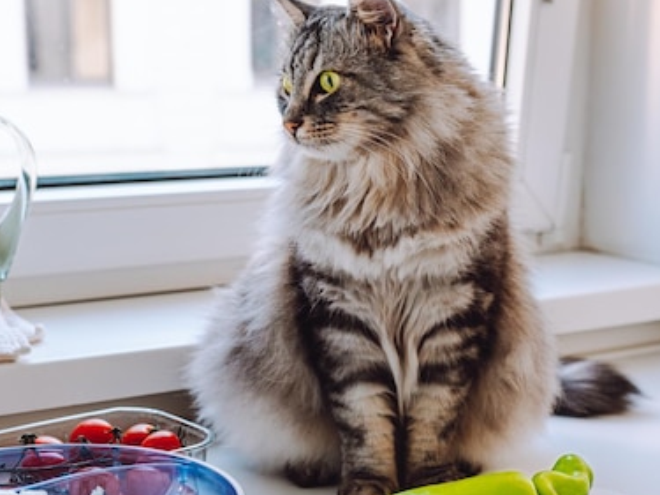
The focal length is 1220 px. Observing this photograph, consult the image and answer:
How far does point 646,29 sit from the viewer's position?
1.85 m

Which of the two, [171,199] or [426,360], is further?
[171,199]

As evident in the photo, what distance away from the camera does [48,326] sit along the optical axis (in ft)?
4.77

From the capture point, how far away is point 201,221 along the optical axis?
1.64m

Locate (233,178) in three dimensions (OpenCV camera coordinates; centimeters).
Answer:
(-14, -10, 172)

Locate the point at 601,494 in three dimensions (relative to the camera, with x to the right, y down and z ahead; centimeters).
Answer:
(27, 24, 120)

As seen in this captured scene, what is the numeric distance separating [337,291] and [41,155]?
1.84 ft

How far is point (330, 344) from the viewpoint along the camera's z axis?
1.21 metres

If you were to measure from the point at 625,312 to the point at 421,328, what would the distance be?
2.00 feet

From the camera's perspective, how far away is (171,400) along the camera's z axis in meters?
1.42

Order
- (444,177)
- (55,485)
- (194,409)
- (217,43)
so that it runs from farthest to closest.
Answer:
(217,43), (194,409), (444,177), (55,485)

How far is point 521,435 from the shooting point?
1.30 m

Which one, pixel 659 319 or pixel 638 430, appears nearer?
pixel 638 430

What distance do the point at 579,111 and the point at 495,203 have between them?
801 mm

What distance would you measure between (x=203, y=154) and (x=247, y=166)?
0.07 meters

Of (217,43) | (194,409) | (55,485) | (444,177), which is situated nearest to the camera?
(55,485)

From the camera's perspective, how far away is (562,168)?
1941 millimetres

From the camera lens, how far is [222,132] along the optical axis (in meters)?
1.71

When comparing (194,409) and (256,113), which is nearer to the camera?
(194,409)

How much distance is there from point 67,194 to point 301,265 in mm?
448

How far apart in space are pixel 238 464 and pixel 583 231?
0.90 meters

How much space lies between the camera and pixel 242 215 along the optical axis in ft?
5.49

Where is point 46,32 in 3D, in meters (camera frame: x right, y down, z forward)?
(-0.35, -0.27, 1.54)
